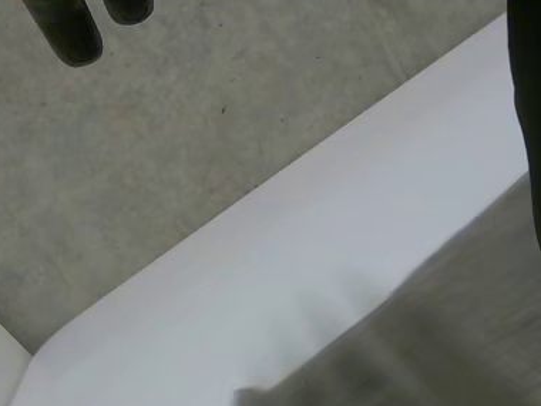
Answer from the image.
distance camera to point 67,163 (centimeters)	65.5
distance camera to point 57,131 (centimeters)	64.6
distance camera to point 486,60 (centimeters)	61.2
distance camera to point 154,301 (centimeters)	58.6
